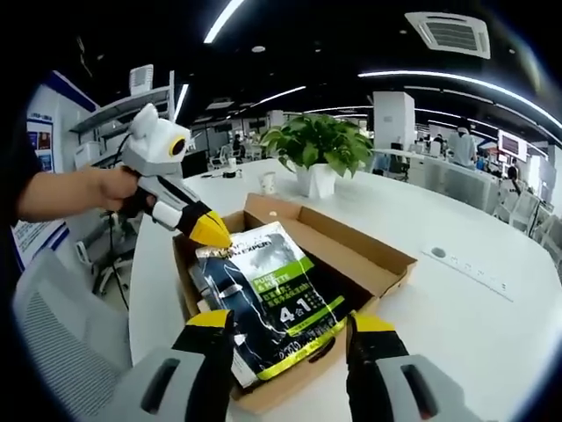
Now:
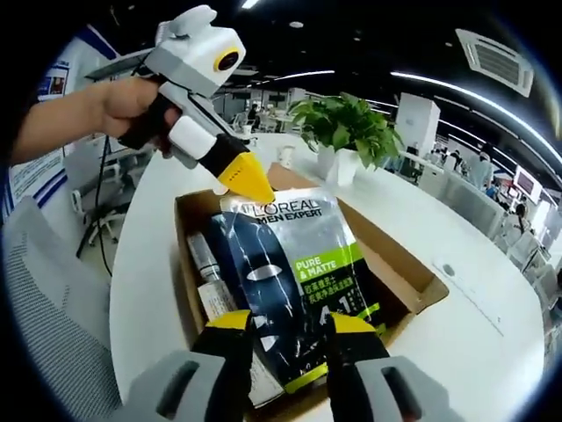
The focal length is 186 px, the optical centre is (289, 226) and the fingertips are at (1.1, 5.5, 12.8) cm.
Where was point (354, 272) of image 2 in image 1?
[308, 278]
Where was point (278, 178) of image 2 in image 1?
[256, 206]
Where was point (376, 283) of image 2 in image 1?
[341, 277]
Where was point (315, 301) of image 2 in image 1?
[274, 305]
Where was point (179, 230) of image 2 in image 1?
[179, 264]
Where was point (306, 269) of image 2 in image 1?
[263, 283]
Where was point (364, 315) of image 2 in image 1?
[326, 311]
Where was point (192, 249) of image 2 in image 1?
[193, 277]
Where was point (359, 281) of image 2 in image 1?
[314, 285]
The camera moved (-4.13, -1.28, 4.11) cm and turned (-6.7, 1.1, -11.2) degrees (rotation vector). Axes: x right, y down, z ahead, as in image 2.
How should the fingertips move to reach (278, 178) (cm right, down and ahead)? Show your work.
Same point in image 1: (256, 206)
Lens distortion: too large to triangulate
Depth: about 33.2 cm
Right of the camera = (x - centre x) * depth / focal length = (278 - 289) * 33.2 / 186 = -2.0 cm
Down from the camera = (y - centre y) * depth / focal length = (178 - 226) * 33.2 / 186 = -8.6 cm
From the fingertips = (right, down, depth) - fingertips = (-2.0, -8.6, 33.2) - (1.1, 5.5, 12.8) = (-3.1, -14.1, 20.4) cm
Between the fingers? no
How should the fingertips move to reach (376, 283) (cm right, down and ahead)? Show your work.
Same point in image 1: (341, 277)
Lens distortion: too large to triangulate
Depth: about 15.9 cm
Right of the camera: about 8.4 cm
Down from the camera: about 5.5 cm
From the fingertips = (right, down, depth) - fingertips = (8.4, 5.5, 15.9) - (1.1, 5.5, 12.8) = (7.3, 0.0, 3.1) cm
Between the fingers? no
